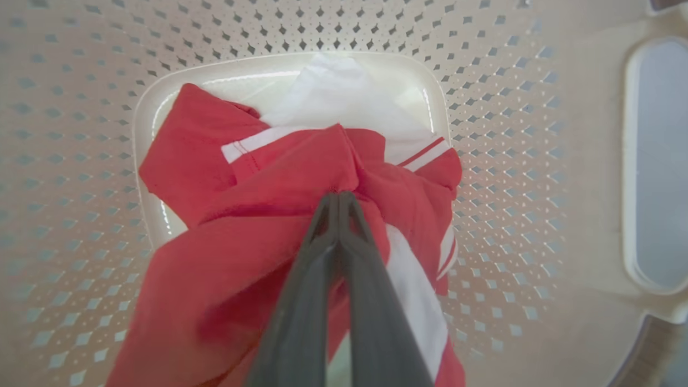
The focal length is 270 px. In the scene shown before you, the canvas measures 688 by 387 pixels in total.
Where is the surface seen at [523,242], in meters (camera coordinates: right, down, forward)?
(0.114, 0.031, 0.173)

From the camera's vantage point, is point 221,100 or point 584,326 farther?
point 221,100

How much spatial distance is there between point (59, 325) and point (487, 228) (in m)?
0.27

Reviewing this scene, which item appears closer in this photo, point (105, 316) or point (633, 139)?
point (633, 139)

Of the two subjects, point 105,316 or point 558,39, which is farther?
point 105,316

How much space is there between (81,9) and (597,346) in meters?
0.29

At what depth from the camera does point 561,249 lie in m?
0.15

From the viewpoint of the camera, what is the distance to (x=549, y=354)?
13.6 centimetres

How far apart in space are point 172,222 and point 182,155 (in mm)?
56

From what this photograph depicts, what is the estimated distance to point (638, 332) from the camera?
0.357 feet

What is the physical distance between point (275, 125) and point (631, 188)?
0.723 ft

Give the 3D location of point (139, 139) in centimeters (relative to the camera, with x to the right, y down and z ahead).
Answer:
(-15.8, -4.2, 20.7)

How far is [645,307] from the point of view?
107mm

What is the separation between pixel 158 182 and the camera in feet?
0.67

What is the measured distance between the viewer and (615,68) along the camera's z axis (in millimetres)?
109

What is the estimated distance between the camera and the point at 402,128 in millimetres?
237

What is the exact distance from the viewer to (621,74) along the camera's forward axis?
10.7 centimetres

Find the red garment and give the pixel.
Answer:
[291,174]
